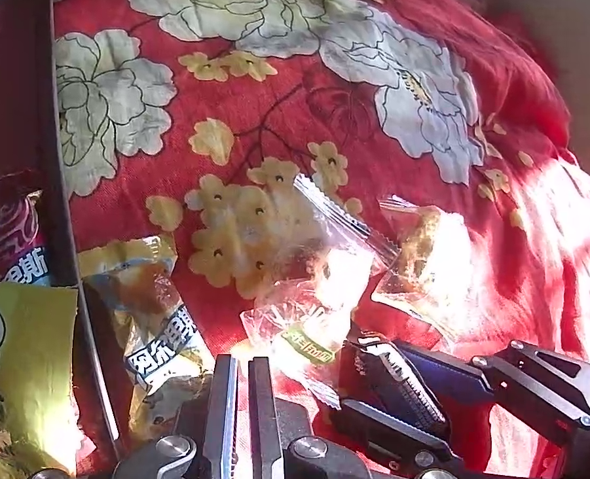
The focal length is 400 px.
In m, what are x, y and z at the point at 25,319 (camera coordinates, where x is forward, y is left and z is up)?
(0.089, 0.071, -0.021)

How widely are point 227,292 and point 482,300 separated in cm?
14.3

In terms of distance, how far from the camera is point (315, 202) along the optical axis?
0.177 meters

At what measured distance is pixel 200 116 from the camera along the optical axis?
0.587ft

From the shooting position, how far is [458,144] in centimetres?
26.3

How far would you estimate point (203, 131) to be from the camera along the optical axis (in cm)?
17.6

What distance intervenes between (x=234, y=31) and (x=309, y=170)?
10.2cm

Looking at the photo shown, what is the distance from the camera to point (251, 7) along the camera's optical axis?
0.768ft

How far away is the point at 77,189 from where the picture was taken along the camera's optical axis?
15.2 centimetres

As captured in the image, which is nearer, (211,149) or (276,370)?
(276,370)

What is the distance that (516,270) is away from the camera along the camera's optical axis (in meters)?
0.227

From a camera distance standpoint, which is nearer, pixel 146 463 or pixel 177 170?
pixel 146 463

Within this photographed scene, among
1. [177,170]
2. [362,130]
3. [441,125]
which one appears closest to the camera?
[177,170]

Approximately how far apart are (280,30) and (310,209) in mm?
129

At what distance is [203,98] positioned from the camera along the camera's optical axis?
7.26 inches

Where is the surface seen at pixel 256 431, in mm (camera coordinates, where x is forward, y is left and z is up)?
(85, 8, -44)

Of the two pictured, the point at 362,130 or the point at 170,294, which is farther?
the point at 362,130

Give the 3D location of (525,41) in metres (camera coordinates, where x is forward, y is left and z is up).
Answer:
(1.209, -0.885, 0.744)

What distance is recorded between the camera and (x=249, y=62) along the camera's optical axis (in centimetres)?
20.2

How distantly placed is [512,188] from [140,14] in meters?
0.277

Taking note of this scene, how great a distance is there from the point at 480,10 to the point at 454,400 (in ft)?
5.181

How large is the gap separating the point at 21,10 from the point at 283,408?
0.247 meters

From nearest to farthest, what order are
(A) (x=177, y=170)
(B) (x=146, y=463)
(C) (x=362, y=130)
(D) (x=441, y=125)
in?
(B) (x=146, y=463) < (A) (x=177, y=170) < (C) (x=362, y=130) < (D) (x=441, y=125)
